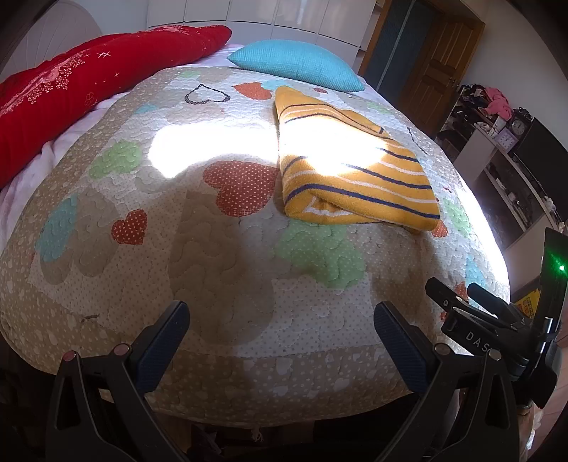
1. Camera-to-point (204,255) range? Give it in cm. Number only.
17.5
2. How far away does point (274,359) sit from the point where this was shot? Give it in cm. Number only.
14.5
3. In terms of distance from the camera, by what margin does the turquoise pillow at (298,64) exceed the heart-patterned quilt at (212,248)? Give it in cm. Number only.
32.2
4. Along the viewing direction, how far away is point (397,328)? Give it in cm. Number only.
8.2
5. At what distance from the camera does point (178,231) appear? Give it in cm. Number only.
18.3
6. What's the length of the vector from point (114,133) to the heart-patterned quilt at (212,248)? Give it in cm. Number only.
29.8
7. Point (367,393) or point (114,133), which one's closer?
point (367,393)
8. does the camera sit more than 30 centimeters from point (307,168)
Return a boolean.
False
